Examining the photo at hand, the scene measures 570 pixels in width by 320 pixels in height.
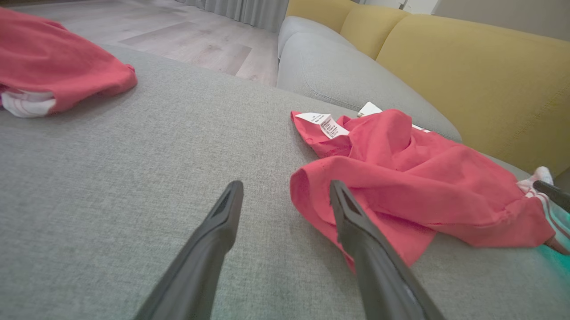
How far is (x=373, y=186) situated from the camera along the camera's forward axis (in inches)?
6.04

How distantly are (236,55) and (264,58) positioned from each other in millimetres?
282

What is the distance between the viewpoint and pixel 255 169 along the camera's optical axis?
0.19 m

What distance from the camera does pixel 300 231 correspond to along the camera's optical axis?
6.06 inches

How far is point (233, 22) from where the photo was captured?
2840mm

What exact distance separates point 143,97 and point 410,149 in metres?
0.29

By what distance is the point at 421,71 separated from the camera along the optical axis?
0.99 metres

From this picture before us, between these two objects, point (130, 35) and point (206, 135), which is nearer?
point (206, 135)

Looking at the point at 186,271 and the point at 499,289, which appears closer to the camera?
the point at 186,271

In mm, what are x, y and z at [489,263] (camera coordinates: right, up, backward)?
(180, -83, -184)

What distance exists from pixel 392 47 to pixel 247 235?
1.55m

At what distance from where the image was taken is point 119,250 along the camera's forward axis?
0.375 ft

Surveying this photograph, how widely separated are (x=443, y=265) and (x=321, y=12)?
280.0cm

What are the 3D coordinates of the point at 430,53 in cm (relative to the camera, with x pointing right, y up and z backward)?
(65.9, 53.6, -96.7)

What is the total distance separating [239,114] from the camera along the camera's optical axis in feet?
0.80

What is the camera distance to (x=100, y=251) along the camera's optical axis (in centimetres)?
11.1

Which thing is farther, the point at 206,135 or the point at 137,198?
the point at 206,135

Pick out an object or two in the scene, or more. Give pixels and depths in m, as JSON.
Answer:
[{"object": "red garment", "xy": [53, 75], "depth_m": 0.165}]
